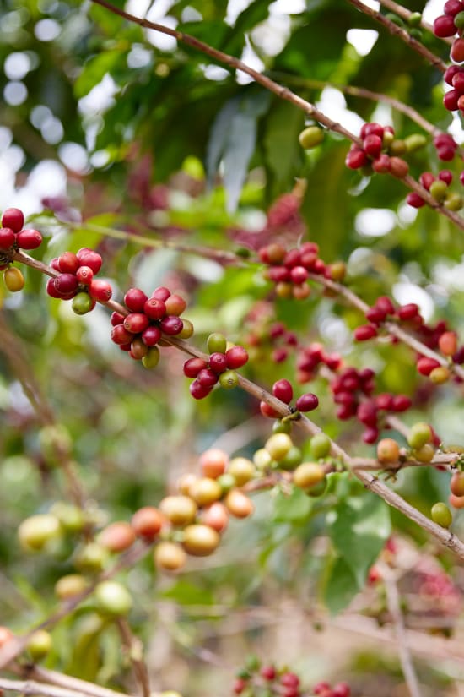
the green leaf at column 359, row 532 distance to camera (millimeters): 574
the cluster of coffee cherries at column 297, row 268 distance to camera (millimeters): 593
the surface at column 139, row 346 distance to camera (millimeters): 458
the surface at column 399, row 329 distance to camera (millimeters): 587
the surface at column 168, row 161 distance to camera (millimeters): 735
